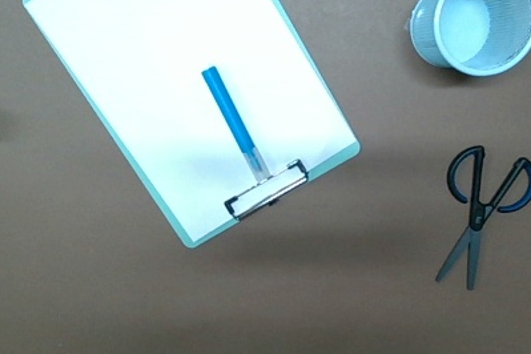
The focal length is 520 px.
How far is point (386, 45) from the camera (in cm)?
52.6
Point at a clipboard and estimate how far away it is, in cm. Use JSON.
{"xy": [172, 1], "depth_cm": 51.4}
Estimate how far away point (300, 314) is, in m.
0.599
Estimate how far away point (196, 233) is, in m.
0.572
